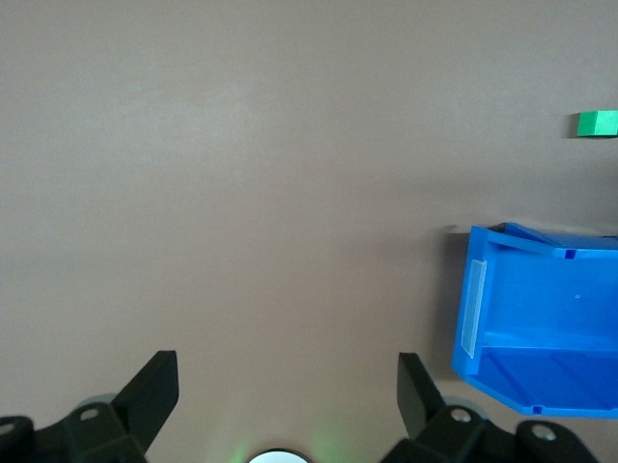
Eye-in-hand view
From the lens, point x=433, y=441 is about 9.3 cm away.
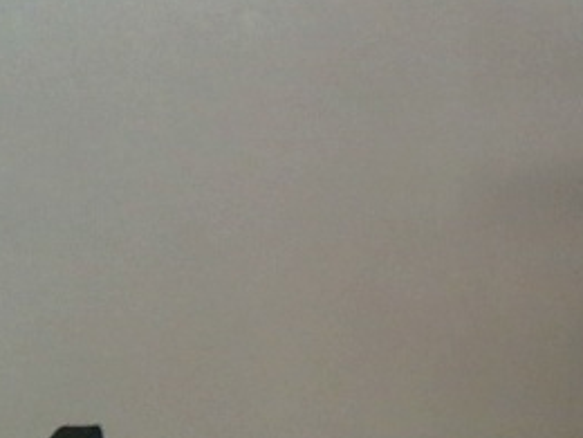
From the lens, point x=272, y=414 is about 66.8 cm away.
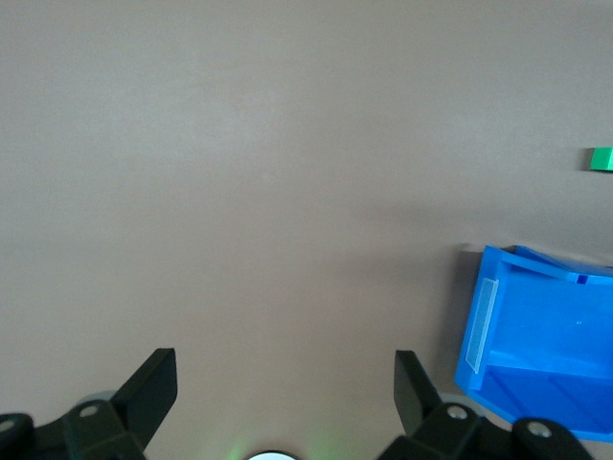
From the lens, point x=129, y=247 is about 62.7 cm away.
